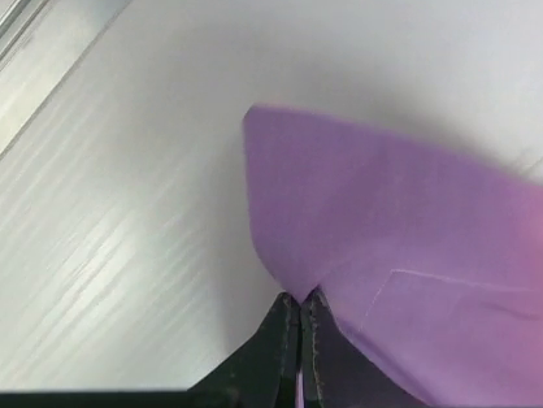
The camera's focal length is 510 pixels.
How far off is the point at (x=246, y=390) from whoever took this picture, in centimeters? Around 7.8 cm.
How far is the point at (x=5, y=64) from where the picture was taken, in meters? I'd say 0.184 m.
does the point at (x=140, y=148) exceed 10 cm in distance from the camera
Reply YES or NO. YES
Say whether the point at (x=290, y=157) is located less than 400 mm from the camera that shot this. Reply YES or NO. YES
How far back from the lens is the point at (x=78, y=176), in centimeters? It's about 19.4 cm away.
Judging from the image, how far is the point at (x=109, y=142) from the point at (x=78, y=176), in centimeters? Around 1.8 cm.
